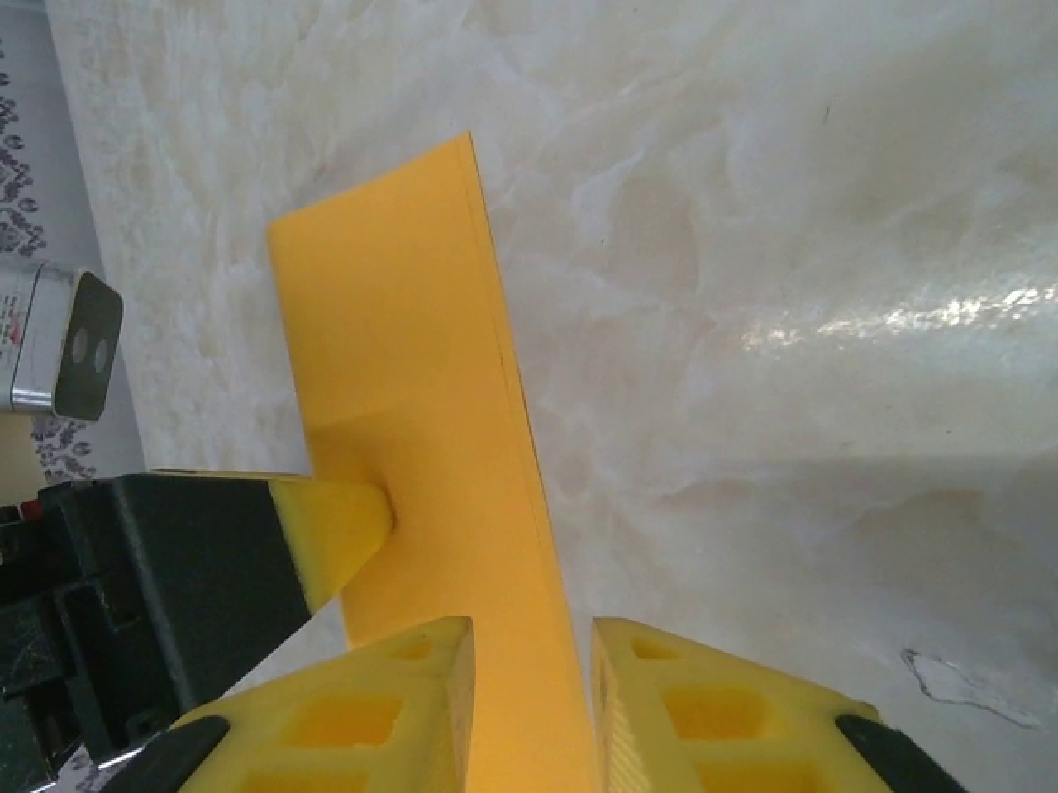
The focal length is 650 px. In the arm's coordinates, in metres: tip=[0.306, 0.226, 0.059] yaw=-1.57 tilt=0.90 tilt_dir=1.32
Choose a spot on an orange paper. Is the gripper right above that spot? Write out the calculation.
Orange paper: pixel (390, 296)
Going straight down, the gripper lands at: (730, 548)
Error right in the image ~ -0.118 m
Error up in the image ~ 0.039 m
Image right, in the arm's axes = (cos(yaw), sin(yaw)) = (cos(-1.57), sin(-1.57)) = (0.001, -1.000)
Image up, in the arm's axes = (-sin(yaw), cos(yaw)) = (1.000, 0.001)
Move = error right * image right + error up * image up = -0.118 * (0.001, -1.000) + 0.039 * (1.000, 0.001) = (0.039, 0.118) m
Target = tip + move = (0.306, 0.226) + (0.039, 0.118) = (0.345, 0.344) m
Length of the move = sqrt(0.039**2 + 0.118**2) = 0.124 m
Lined up (within 0.02 m)? 0.124 >= 0.02, so no
